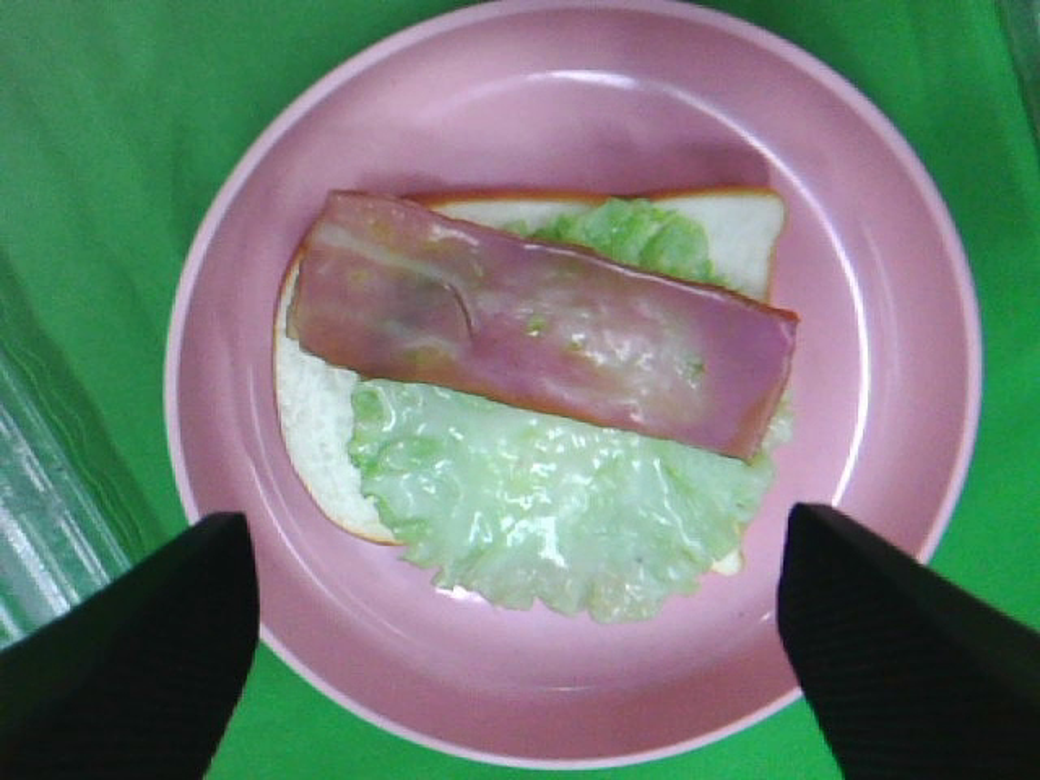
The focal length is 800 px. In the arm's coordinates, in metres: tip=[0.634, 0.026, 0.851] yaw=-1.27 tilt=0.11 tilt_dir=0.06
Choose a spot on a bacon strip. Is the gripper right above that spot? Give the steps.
Bacon strip: at (413, 293)
Spot straight below the gripper: (501, 391)
Gap right in the picture ≈ -0.022 m
Gap up in the picture ≈ 0.026 m
Picture right, in the arm's axes = (cos(yaw), sin(yaw)) = (cos(-1.27), sin(-1.27)) = (0.296, -0.955)
Picture up, in the arm's axes = (-sin(yaw), cos(yaw)) = (0.955, 0.296)
Move = gap right × picture right + gap up × picture up = -0.022 × (0.296, -0.955) + 0.026 × (0.955, 0.296) = (0.018, 0.029) m
Target = tip + move = (0.634, 0.026) + (0.018, 0.029) = (0.652, 0.055) m
Length of the move = √(0.018² + 0.029²) = 0.034 m
Lined up (within 0.02 m)? 0.034 ≥ 0.02, so no
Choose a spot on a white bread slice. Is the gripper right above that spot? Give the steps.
White bread slice: at (741, 218)
Spot straight below the gripper: (501, 391)
Gap right in the picture ≈ 0.061 m
Gap up in the picture ≈ 0.044 m
Picture right, in the arm's axes = (cos(yaw), sin(yaw)) = (cos(-1.27), sin(-1.27)) = (0.296, -0.955)
Picture up, in the arm's axes = (-sin(yaw), cos(yaw)) = (0.955, 0.296)
Move = gap right × picture right + gap up × picture up = 0.061 × (0.296, -0.955) + 0.044 × (0.955, 0.296) = (0.060, -0.045) m
Target = tip + move = (0.634, 0.026) + (0.060, -0.045) = (0.694, -0.019) m
Length of the move = √(0.060² + (-0.045)²) = 0.075 m
Lined up (within 0.02 m)? 0.075 ≥ 0.02, so no
